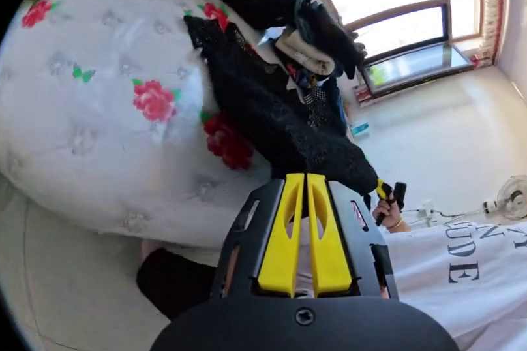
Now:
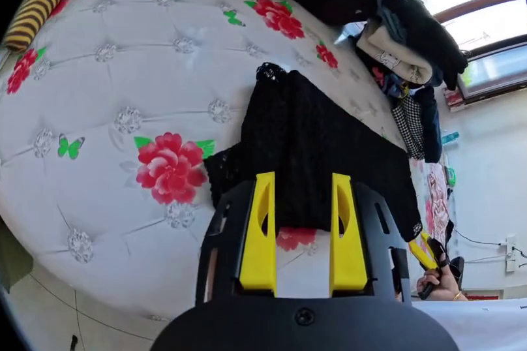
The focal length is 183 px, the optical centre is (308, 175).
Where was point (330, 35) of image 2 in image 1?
[255, 37]
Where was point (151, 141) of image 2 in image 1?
[143, 83]
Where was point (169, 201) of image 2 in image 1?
[154, 119]
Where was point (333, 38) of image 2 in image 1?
[257, 40]
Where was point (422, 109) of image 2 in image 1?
[328, 96]
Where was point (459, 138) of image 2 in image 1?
[369, 128]
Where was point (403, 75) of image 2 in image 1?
[311, 68]
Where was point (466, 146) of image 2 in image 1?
[376, 134]
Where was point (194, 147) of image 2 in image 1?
[168, 92]
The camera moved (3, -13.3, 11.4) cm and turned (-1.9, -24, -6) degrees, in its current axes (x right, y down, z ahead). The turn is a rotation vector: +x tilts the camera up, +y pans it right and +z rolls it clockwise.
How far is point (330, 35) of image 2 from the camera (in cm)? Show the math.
Match in image 1: (255, 37)
Lens distortion: too large to triangulate
Depth by eye ≈ 47.3 cm
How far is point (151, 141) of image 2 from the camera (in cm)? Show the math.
Match in image 1: (143, 83)
Lens distortion: too large to triangulate
Depth by eye ≈ 15.4 cm
